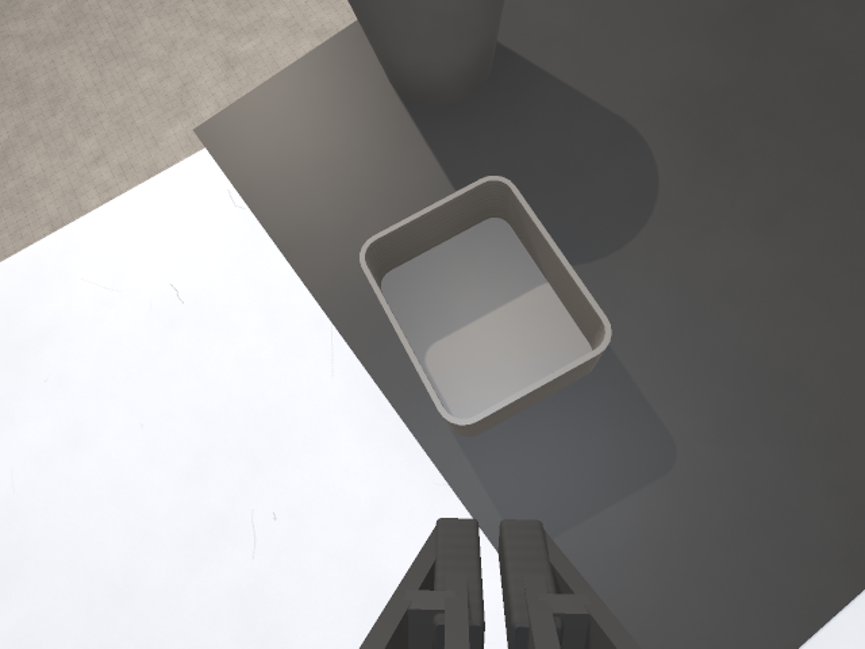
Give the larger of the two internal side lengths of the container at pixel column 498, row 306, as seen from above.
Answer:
9 cm.
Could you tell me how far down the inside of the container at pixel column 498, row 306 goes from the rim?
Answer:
3 cm.
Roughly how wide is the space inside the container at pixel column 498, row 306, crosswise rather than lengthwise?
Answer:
7 cm.
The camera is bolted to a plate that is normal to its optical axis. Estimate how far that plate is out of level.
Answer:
20 deg.
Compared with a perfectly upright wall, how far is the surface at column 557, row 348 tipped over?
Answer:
90 deg.
